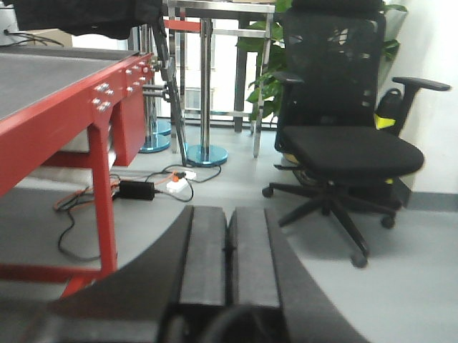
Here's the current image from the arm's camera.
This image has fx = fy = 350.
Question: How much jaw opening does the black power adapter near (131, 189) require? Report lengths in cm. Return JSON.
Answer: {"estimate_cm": 10}

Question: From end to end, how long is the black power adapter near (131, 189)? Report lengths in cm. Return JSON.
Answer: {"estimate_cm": 21}

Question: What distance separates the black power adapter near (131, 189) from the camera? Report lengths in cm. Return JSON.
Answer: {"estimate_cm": 206}

